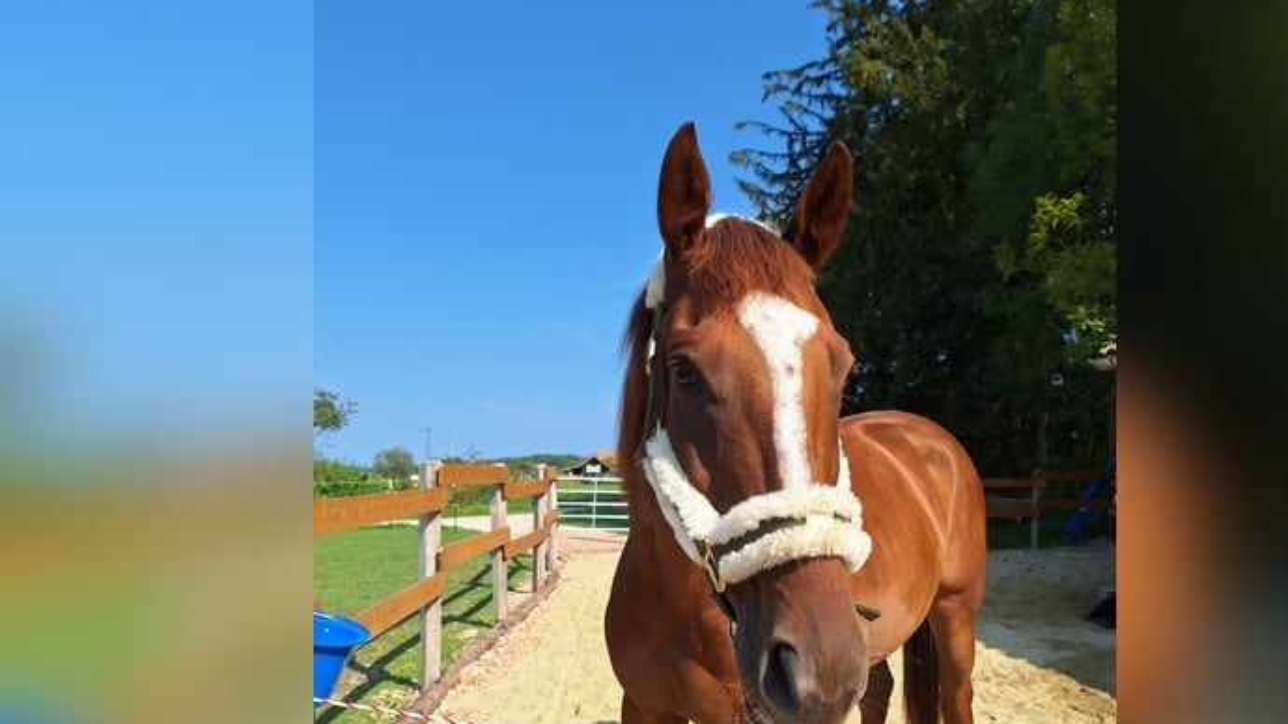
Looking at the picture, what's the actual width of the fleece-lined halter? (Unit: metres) about 0.27 metres
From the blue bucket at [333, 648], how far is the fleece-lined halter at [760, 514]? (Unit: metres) about 1.85 metres
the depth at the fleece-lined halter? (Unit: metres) about 1.17 metres
